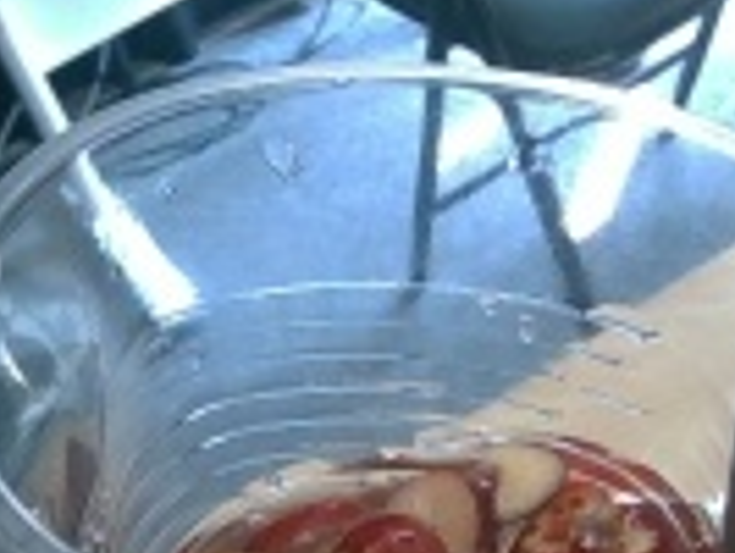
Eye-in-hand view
Give a pixel on the cup, and its distance along the optical axis in centimeters. Answer: (x=439, y=456), 13.7 centimetres
